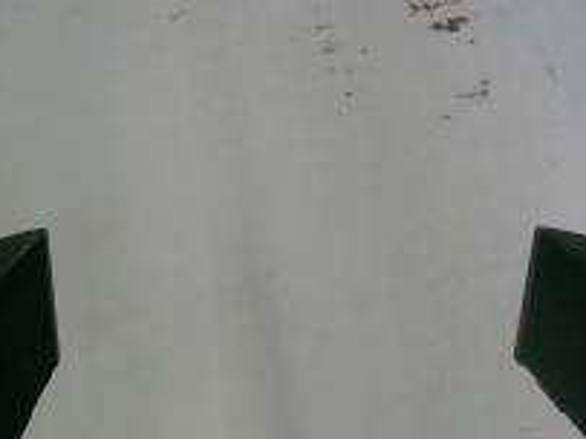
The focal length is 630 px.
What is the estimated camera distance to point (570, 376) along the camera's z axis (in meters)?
0.09

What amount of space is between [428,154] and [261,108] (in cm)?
7.1

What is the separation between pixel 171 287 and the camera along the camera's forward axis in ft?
0.79

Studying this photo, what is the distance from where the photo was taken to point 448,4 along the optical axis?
0.932 ft

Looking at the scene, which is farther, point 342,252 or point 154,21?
point 154,21

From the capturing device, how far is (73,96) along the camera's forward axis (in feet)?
0.85

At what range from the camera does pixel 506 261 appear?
25.5 centimetres

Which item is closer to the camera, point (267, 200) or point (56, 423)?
point (56, 423)

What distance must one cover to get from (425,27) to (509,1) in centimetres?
4.0

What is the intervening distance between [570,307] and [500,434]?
16.1 centimetres

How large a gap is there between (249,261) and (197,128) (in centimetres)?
6.0

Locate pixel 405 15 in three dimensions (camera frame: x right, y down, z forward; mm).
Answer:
(48, -89, 281)

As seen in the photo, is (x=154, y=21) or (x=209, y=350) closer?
(x=209, y=350)

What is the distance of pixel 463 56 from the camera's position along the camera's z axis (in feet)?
0.91

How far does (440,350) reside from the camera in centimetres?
24.3

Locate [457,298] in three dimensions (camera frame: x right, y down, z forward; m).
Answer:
(0.062, 0.031, 0.249)

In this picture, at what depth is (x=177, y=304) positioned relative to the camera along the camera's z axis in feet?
0.79

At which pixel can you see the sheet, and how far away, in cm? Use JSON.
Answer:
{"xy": [269, 244], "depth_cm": 24.9}
